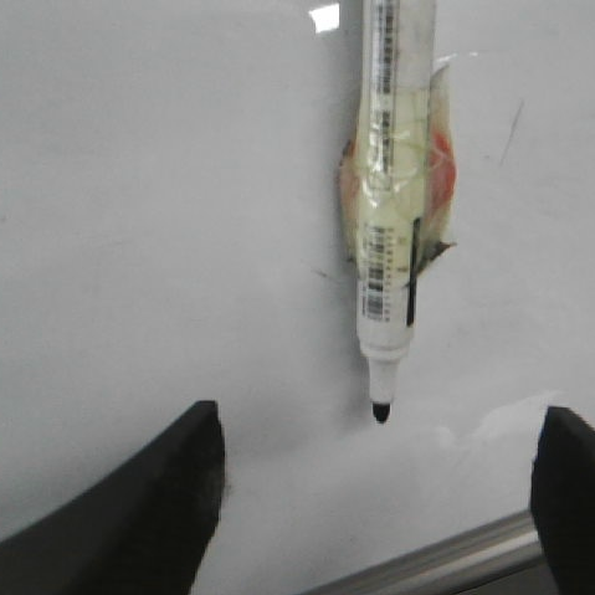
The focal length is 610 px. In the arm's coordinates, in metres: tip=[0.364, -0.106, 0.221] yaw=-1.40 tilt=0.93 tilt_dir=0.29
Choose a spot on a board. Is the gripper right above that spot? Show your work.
Board: pixel (169, 186)
Going straight down, the gripper lands at: (416, 540)
Offset right in the picture: about -0.052 m
Offset up in the picture: about 0.063 m
Picture right, in the arm's axes = (cos(yaw), sin(yaw)) = (cos(-1.40), sin(-1.40)) = (0.170, -0.985)
Picture up, in the arm's axes = (-sin(yaw), cos(yaw)) = (0.985, 0.170)
Move = offset right * picture right + offset up * picture up = -0.052 * (0.170, -0.985) + 0.063 * (0.985, 0.170) = (0.053, 0.062) m
New position = tip + move = (0.364, -0.106) + (0.053, 0.062) = (0.417, -0.044) m
Length of the move = sqrt(0.053^2 + 0.062^2) = 0.082 m
Lined up (within 0.02 m)? 0.082 >= 0.02, so no
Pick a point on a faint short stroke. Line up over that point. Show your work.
Faint short stroke: pixel (512, 129)
Going straight down, the gripper lands at: (416, 540)
Offset right in the picture: about 0.034 m
Offset up in the picture: about 0.085 m
Picture right, in the arm's axes = (cos(yaw), sin(yaw)) = (cos(-1.40), sin(-1.40)) = (0.170, -0.985)
Picture up, in the arm's axes = (-sin(yaw), cos(yaw)) = (0.985, 0.170)
Move = offset right * picture right + offset up * picture up = 0.034 * (0.170, -0.985) + 0.085 * (0.985, 0.170) = (0.090, -0.019) m
New position = tip + move = (0.364, -0.106) + (0.090, -0.019) = (0.454, -0.125) m
Length of the move = sqrt(0.090^2 + (-0.019)^2) = 0.092 m
Lined up already (within 0.02 m)? 0.092 >= 0.02, so no
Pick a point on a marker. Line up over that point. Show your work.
Marker: pixel (391, 222)
Going straight down, the gripper lands at: (416, 540)
Offset right in the picture: about 0.002 m
Offset up in the picture: about 0.049 m
Picture right, in the arm's axes = (cos(yaw), sin(yaw)) = (cos(-1.40), sin(-1.40)) = (0.170, -0.985)
Picture up, in the arm's axes = (-sin(yaw), cos(yaw)) = (0.985, 0.170)
Move = offset right * picture right + offset up * picture up = 0.002 * (0.170, -0.985) + 0.049 * (0.985, 0.170) = (0.049, 0.006) m
New position = tip + move = (0.364, -0.106) + (0.049, 0.006) = (0.413, -0.100) m
Length of the move = sqrt(0.049^2 + 0.006^2) = 0.049 m
Lined up already (within 0.02 m)? 0.049 >= 0.02, so no
